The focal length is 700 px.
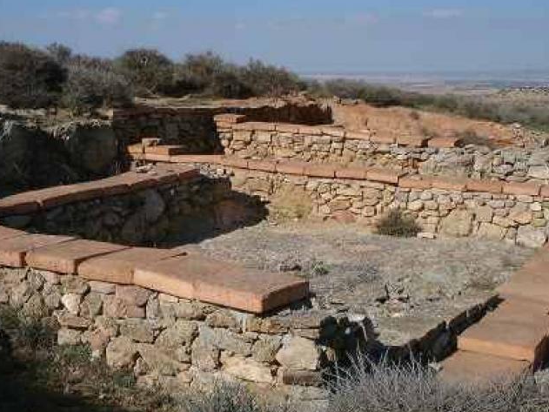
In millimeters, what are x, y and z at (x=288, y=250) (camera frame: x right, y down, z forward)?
(175, 557, 8760)

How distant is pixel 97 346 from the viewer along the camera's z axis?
192 inches

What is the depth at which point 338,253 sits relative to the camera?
861cm

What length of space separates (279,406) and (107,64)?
14.4 m

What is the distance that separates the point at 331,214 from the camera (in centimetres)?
1048

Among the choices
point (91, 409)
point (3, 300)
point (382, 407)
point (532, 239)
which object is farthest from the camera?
point (532, 239)

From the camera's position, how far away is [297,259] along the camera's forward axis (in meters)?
8.27

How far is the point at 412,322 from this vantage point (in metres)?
5.57

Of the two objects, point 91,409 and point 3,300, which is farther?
point 3,300

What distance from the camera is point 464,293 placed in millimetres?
6887

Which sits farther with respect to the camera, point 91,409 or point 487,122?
point 487,122

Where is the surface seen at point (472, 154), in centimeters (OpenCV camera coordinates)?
(302, -78, 1058)

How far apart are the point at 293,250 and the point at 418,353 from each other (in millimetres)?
3816

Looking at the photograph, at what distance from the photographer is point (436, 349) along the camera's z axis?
536cm

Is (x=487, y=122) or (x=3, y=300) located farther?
(x=487, y=122)

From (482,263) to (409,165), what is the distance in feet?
11.2

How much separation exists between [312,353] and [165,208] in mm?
5746

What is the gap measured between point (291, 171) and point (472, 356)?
584 cm

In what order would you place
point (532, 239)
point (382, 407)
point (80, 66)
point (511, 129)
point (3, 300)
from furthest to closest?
point (511, 129)
point (80, 66)
point (532, 239)
point (3, 300)
point (382, 407)

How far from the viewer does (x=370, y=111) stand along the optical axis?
64.8 ft

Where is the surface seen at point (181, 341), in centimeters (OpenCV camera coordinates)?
(-60, 86, 449)

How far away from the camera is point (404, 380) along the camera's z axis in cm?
364

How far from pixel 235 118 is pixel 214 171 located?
8.15 feet
